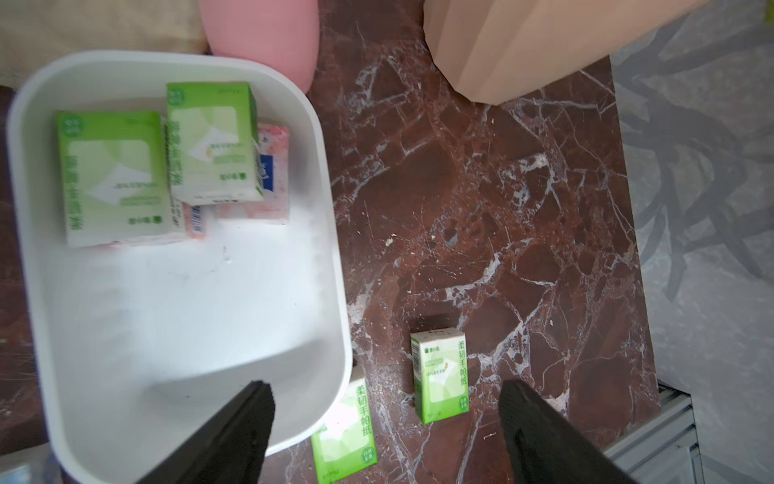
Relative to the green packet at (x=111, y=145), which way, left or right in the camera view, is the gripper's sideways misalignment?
right
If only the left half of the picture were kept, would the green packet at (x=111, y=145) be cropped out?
no
